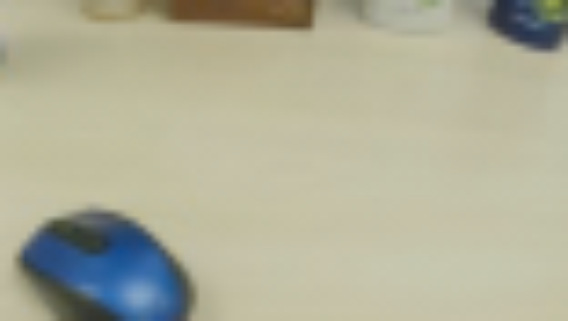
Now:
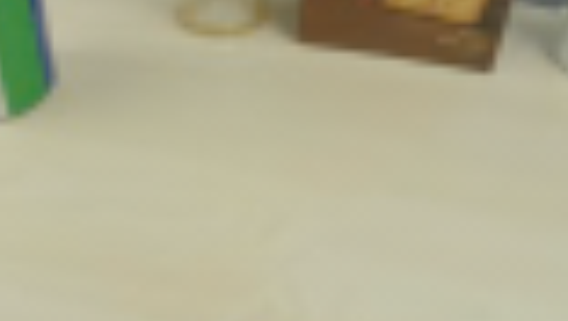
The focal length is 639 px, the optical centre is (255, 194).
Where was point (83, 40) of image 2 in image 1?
[20, 29]
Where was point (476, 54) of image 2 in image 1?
[299, 18]
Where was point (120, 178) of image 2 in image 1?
[57, 111]
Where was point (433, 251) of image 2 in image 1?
[266, 136]
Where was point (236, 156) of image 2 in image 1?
[133, 93]
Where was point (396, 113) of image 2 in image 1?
[241, 60]
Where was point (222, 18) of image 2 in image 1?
[116, 8]
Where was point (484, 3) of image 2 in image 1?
out of view
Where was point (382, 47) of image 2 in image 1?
[231, 19]
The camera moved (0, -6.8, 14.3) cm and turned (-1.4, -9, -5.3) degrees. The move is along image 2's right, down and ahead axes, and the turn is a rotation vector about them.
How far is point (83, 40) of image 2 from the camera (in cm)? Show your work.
In image 1: (20, 29)
Lens distortion: too large to triangulate
Estimated depth ≈ 36.4 cm
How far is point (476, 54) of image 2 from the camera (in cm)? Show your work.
In image 1: (299, 18)
Lens distortion: too large to triangulate
Estimated depth ≈ 34.5 cm
